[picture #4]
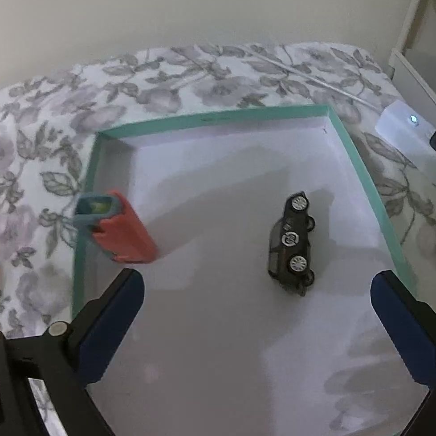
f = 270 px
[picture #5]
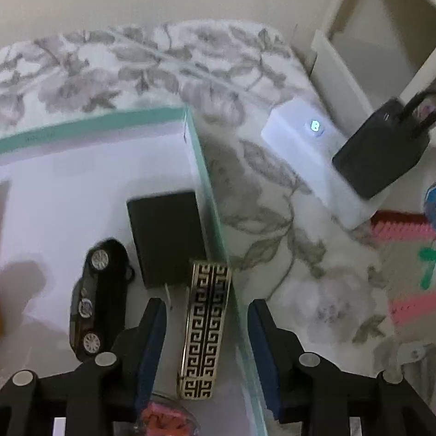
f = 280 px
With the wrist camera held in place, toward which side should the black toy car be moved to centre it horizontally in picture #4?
Left.
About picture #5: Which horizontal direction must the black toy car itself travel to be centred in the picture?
Right.
